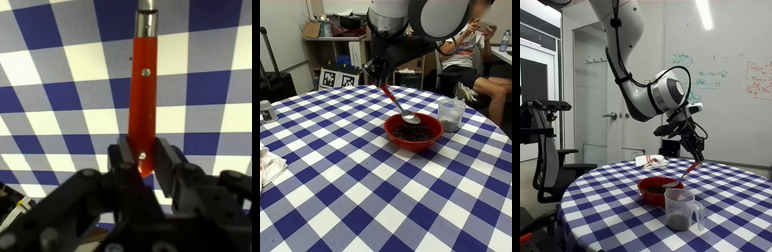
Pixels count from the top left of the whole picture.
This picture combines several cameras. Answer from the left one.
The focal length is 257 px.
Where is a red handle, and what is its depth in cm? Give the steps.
Pixel: (143, 101)
Opposite edges: (129, 106), (155, 107)
Size in the image = √((155 − 129)² + (107 − 106)²) = 26 px
Physical size ≈ 1.6 cm
Distance = focal length × physical size ÷ size in the image = 257 × 1.6 ÷ 26 = 15.8 cm
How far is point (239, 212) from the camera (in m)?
0.091
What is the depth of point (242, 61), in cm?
24.7
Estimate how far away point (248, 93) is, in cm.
26.9
